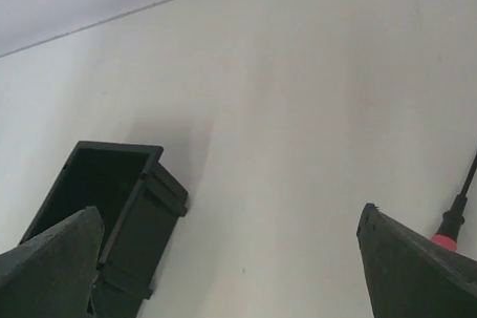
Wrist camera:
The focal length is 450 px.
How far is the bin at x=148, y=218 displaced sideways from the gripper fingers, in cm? left by 7.7 centimetres
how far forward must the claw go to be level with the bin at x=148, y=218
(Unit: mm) 143 millimetres
